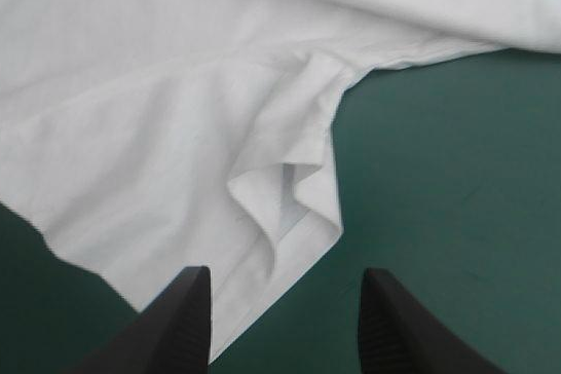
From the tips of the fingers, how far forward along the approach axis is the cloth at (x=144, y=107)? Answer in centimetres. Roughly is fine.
18 cm
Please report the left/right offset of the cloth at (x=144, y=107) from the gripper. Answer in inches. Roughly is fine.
3 in left
